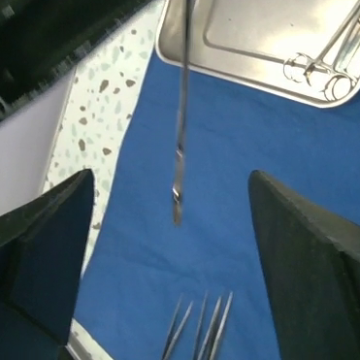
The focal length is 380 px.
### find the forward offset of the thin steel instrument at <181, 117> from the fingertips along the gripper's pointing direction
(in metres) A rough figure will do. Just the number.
0.23

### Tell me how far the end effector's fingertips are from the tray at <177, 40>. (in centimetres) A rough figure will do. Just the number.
35

